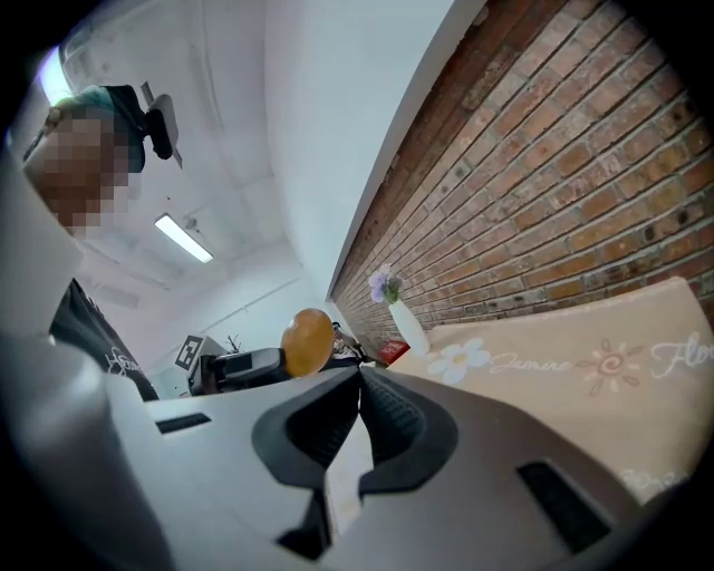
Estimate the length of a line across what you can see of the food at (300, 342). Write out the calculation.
Actual span ≈ 6.4 cm
Edges: (281, 347), (332, 336)
Apparent span = √((332 - 281)² + (347 - 336)²) = 52 px
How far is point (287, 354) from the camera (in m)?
0.18
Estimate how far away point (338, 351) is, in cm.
183.8
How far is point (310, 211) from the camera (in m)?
1.40
